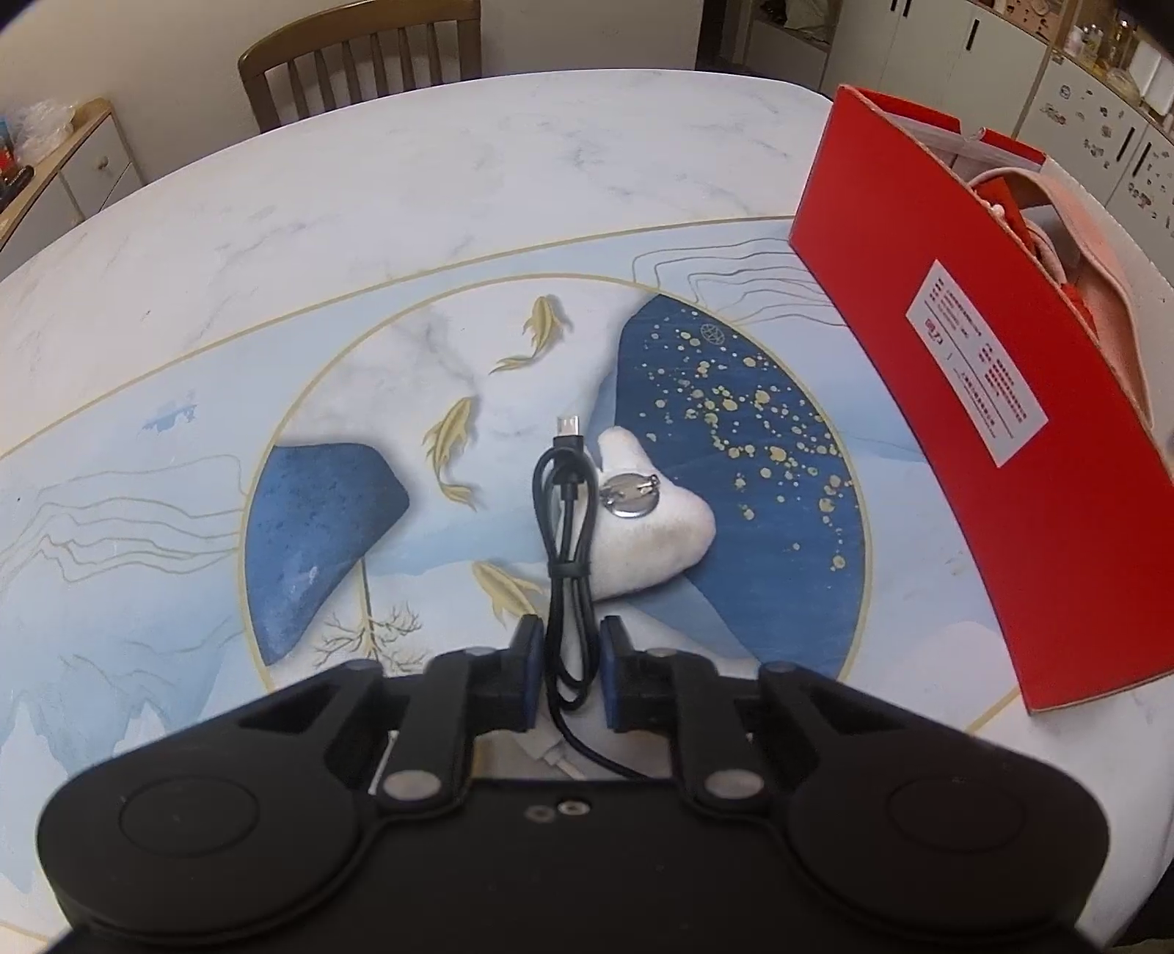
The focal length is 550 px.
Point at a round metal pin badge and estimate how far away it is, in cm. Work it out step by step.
Position in the image: (624, 501)
Endpoints: (600, 495), (660, 495)
Size in pixels = 660 - 600 = 60 px
True size ~ 1.8 cm
Distance from the camera = focal length * true size / size in pixels = 550 * 1.8 / 60 = 16.5 cm
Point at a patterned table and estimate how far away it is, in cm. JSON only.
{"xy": [439, 219], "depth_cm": 26.8}
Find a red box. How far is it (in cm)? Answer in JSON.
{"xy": [954, 410], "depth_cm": 17.9}
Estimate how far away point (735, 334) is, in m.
0.230
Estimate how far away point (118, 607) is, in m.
0.162
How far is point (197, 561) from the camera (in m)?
0.174
